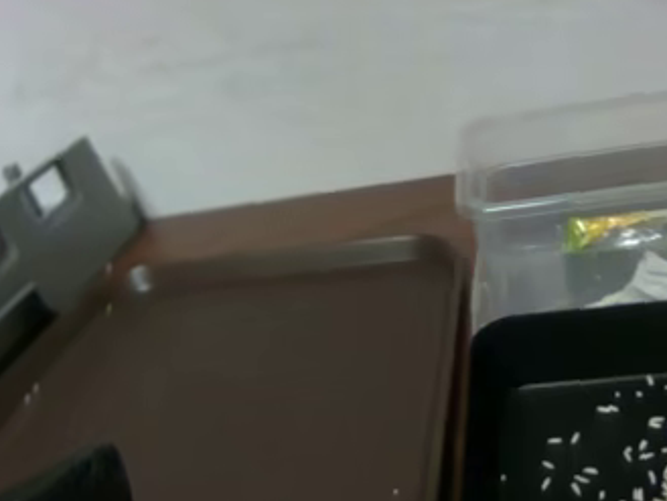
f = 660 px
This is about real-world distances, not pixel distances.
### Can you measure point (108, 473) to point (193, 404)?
Roughly 31.7 centimeters

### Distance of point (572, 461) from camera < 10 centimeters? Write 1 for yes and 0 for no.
0

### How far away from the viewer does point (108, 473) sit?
Roughly 10.2 centimeters

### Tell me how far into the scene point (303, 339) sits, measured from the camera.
Roughly 43.8 centimeters

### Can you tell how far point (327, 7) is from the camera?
Roughly 56.0 centimeters

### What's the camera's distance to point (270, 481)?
Roughly 33.5 centimeters

